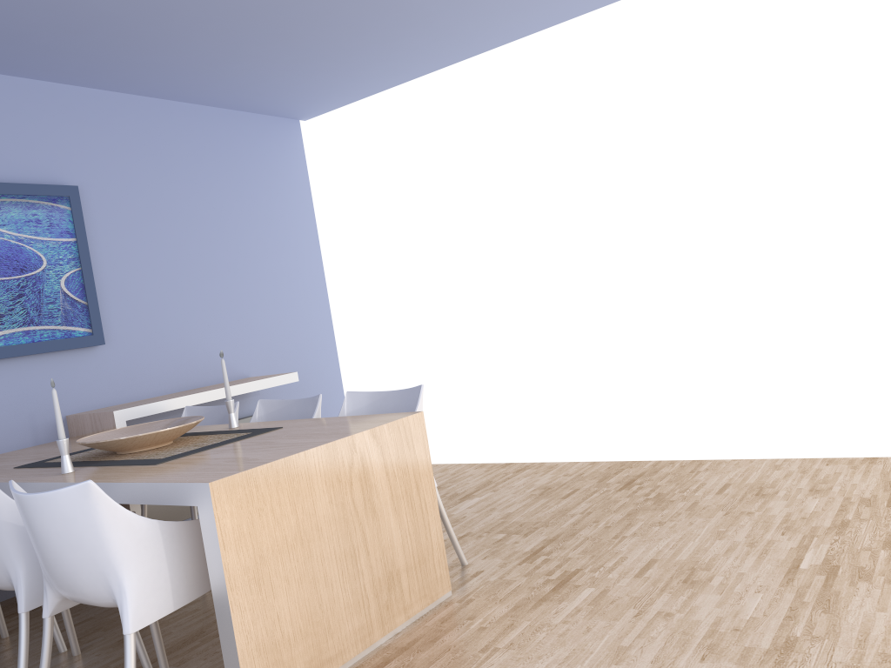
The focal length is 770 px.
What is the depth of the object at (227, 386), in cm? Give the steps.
Edges: (222, 352), (235, 428)
Real size ≈ 34.4 cm
Size in the image = √((235 - 222)² + (428 - 352)²) = 77 px
Depth = focal length · real size / size in the image = 770 · 34.4 / 77 = 344.0 cm
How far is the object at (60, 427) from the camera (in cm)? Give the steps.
Edges: (52, 379), (68, 473)
Real size ≈ 34.3 cm
Size in the image = √((68 - 52)² + (473 - 379)²) = 95 px
Depth = focal length · real size / size in the image = 770 · 34.3 / 95 = 278.0 cm
